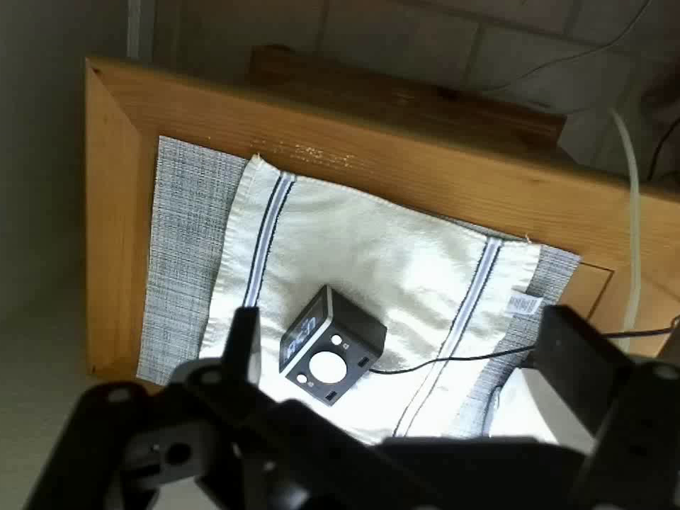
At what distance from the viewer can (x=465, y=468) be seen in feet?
0.297

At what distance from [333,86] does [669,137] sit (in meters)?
0.673

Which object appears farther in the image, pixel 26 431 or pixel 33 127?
pixel 33 127

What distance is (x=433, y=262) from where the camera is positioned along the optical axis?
0.546 m

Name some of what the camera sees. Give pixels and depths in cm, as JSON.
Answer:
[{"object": "alarm clock", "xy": [333, 344], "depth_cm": 53.0}]

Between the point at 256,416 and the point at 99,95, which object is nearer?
the point at 256,416

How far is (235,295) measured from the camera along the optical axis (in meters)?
0.596

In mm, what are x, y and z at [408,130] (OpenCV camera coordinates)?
(64, -119, 502)

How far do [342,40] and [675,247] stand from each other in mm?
836

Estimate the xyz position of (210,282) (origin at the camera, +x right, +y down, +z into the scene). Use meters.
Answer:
(-0.152, 0.032, 0.598)

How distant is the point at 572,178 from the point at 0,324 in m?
0.853

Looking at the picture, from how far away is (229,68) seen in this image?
1.191 metres

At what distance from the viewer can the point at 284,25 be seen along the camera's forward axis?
1.141m

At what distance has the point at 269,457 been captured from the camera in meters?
0.089

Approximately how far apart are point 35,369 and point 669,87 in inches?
49.86

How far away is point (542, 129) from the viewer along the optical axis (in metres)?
1.029

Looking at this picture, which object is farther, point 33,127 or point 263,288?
point 33,127

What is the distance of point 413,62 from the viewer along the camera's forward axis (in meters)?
1.139
